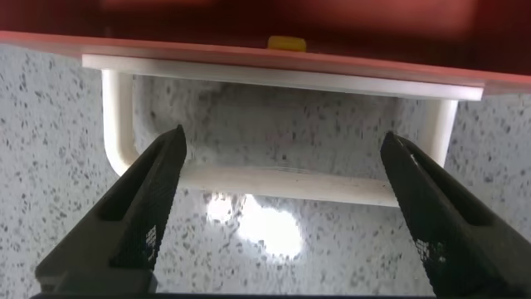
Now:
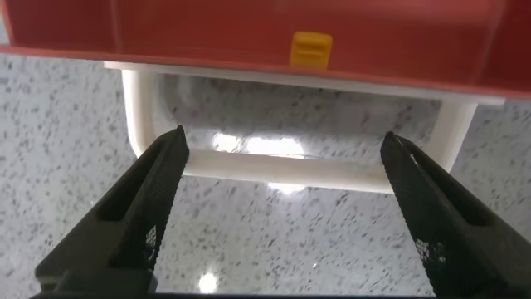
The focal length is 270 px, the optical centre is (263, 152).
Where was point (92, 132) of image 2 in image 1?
hidden
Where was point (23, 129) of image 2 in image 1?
[6, 282]
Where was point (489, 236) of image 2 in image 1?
on the gripper
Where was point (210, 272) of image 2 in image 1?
out of view
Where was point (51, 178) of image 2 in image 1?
out of view
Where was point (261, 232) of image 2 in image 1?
out of view
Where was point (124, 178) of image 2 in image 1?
on the gripper
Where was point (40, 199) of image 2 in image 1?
out of view
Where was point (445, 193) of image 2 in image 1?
on the gripper
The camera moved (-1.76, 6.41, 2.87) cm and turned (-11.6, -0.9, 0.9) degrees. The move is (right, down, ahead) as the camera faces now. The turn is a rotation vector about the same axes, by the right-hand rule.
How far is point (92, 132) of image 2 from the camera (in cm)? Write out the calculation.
Same point in image 1: hidden, so can't triangulate
Depth ≈ 16.3 cm
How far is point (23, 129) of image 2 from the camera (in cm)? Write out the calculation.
Same point in image 1: (6, 282)
Lens distortion: small
Without the rotation = (6, 282) rotated by (11.6, 0.9, -0.9) degrees = (33, 222)
Parallax in y = 222 - 129 = 93 px
Pixels from centre = 222 - 152 = 70 px
Depth = (focal length × move down - pixels from centre × move ahead) / parallax = (270 × 6.41 - 70 × 2.87) / 93 = (1730.7 - 200.9) / 93 = 1529.8 / 93 = 16.4 cm
